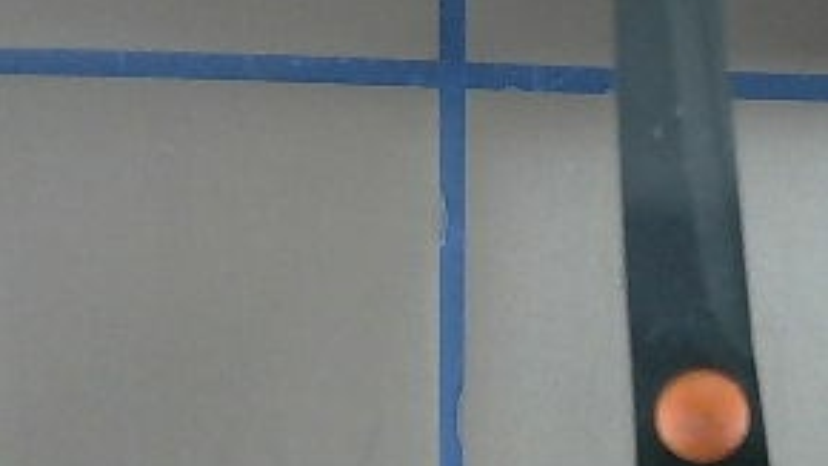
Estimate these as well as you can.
Tell me how wide the orange pivot rivet is. (Unit: cm) 1.1
How far is the orange pivot rivet from where the picture was taken in cm? 15.0
